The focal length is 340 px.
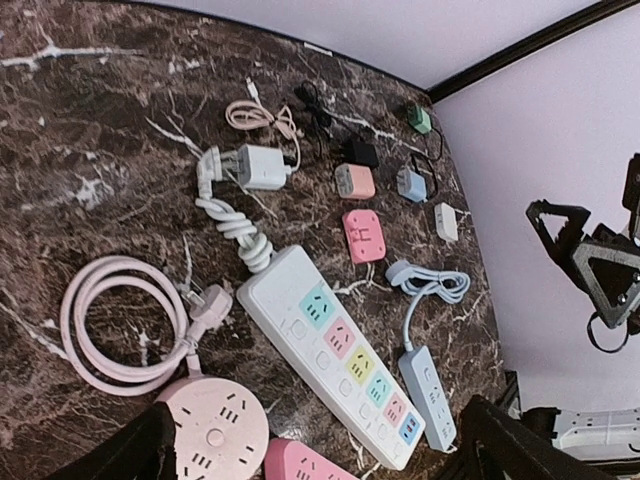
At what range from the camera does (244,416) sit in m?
0.254

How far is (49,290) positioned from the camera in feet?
0.681

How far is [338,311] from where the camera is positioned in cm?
34.5

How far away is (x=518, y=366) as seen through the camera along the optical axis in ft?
2.294

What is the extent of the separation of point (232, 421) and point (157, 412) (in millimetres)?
190

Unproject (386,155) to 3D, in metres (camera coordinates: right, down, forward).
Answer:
(0.121, -0.138, 0.535)

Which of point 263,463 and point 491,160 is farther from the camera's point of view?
point 491,160

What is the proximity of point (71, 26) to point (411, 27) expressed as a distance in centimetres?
53.4

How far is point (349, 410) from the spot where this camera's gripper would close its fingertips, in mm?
262

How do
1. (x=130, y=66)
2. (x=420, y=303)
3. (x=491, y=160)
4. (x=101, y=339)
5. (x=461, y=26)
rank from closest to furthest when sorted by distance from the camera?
(x=101, y=339)
(x=130, y=66)
(x=420, y=303)
(x=461, y=26)
(x=491, y=160)

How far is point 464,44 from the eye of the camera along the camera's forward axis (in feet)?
1.948

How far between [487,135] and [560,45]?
293mm

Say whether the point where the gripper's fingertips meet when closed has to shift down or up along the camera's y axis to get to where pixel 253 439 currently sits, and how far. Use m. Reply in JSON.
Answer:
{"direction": "down", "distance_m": 0.112}

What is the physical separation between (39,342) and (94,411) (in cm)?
6.7

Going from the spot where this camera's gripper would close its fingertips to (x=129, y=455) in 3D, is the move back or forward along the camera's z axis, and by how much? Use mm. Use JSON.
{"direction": "back", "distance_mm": 27}

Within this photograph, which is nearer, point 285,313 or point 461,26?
point 285,313

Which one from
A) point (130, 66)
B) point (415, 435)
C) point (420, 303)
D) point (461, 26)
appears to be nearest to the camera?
point (130, 66)

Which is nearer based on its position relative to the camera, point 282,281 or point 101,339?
point 101,339

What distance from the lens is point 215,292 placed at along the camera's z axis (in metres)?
0.267

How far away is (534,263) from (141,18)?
84.9cm

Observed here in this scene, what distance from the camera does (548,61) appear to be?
22.40 inches

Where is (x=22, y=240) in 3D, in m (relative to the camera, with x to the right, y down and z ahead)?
(-0.224, 0.000, 0.200)

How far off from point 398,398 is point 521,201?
557mm

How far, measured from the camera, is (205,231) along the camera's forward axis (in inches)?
12.14

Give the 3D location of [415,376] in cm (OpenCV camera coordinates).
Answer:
(13.5, 17.6, 40.9)

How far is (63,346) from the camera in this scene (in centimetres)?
20.4

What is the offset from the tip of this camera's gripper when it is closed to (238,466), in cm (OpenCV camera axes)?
(-6.2, 13.1, 14.4)
